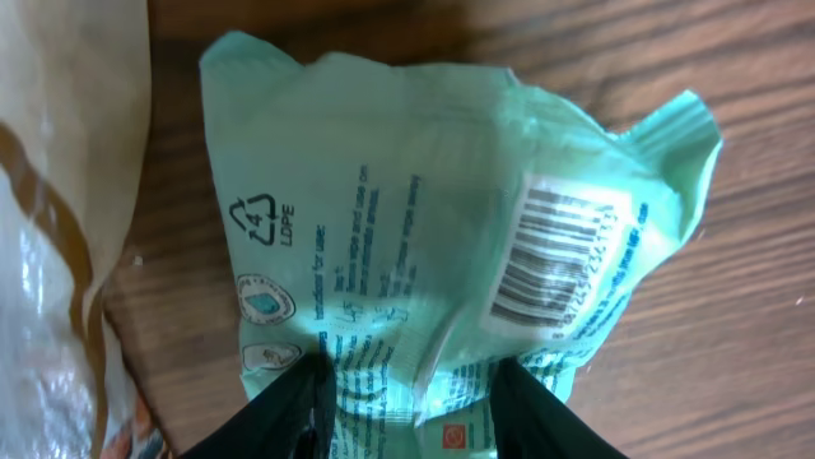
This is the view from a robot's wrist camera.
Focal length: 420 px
need the TCP aimed at the green packet, camera frame up or down?
A) up
B) down

A

how much left or right till im lined up with the green packet

right: 0.009 meters

At what distance from the camera does the green packet appear?
A) 0.049 meters
B) 0.070 meters
C) 0.099 meters
D) 0.141 meters

B

